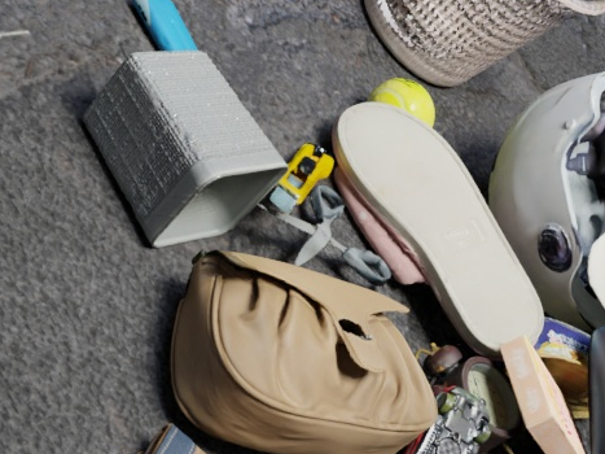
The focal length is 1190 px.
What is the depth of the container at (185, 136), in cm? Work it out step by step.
Opposite edges: (118, 68), (234, 226)
Physical size parallel to the image plane ≈ 14.4 cm
Size in pixels = √((234 − 118)² + (226 − 68)²) = 196 px
Depth = focal length × physical size ÷ size in pixels = 1190 × 14.4 ÷ 196 = 87.4 cm
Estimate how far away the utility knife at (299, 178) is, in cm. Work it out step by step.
Opposite edges: (325, 150), (271, 209)
Physical size parallel to the image plane ≈ 6.5 cm
Size in pixels = √((325 − 271)² + (209 − 150)²) = 80 px
Depth = focal length × physical size ÷ size in pixels = 1190 × 6.5 ÷ 80 = 96.7 cm
